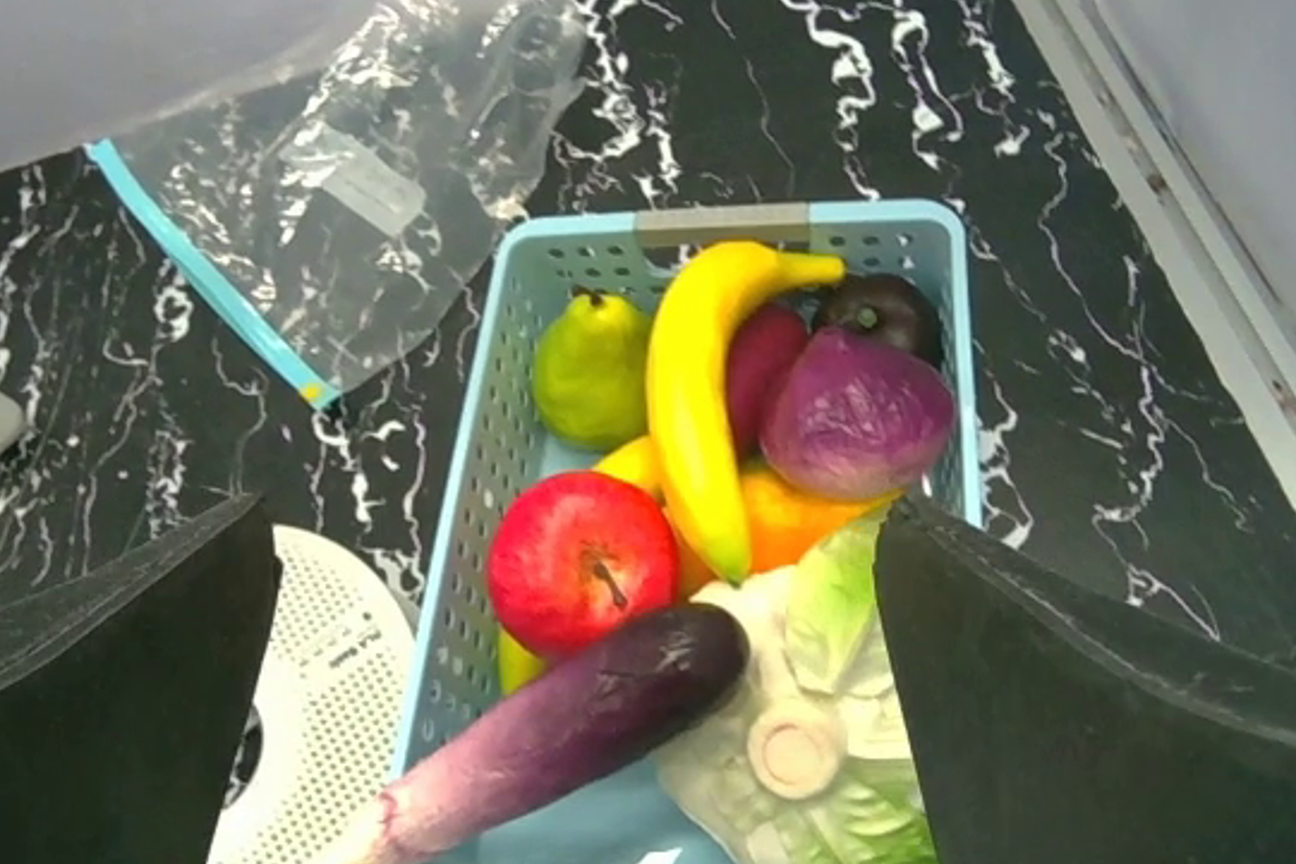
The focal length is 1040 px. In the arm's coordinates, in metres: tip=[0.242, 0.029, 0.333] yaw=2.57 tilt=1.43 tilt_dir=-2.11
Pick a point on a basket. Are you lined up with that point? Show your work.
Basket: pixel (722, 228)
Going straight down, the gripper lands at: (768, 807)
Offset right in the image: about 0.007 m (as if seen from straight overhead; perspective puts the point's pixel left of the landing spot)
Offset up in the image: about 0.241 m
Image right, in the arm's axes = (cos(yaw), sin(yaw)) = (cos(2.57), sin(2.57)) = (-0.841, 0.541)
Image up, in the arm's axes = (-sin(yaw), cos(yaw)) = (-0.541, -0.841)
Move = offset right * image right + offset up * image up = 0.007 * (-0.841, 0.541) + 0.241 * (-0.541, -0.841) = (-0.136, -0.199) m
Goal = tip + move = (0.242, 0.029) + (-0.136, -0.199) = (0.106, -0.170) m
Distance to move = sqrt((-0.136)^2 + (-0.199)^2) = 0.241 m
Lined up (within 0.02 m)? 0.241 >= 0.02, so no
